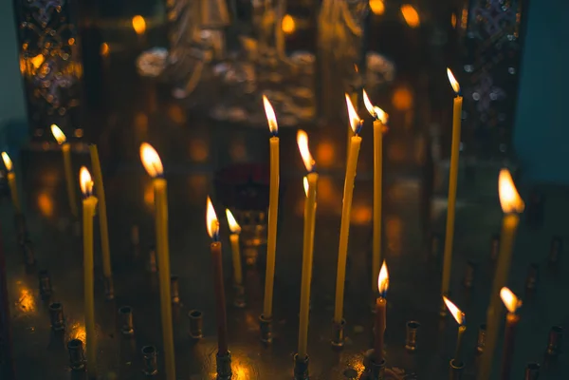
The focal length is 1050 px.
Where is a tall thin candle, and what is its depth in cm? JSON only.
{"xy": [347, 210], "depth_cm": 81.4}
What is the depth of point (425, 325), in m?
0.878
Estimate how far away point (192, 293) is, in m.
0.936
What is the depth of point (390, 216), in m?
1.102
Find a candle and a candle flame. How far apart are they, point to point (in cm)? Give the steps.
Candle: at (452, 182), depth: about 86.0 cm
Candle flame: at (508, 194), depth: about 66.3 cm
Gap in the image plane: about 0.9 cm
Depth gap = 86.0 - 66.3 = 19.7 cm
Distance = sqrt(gap in the image plane^2 + depth gap^2) = sqrt(0.9^2 + 19.7^2) = 19.7 cm
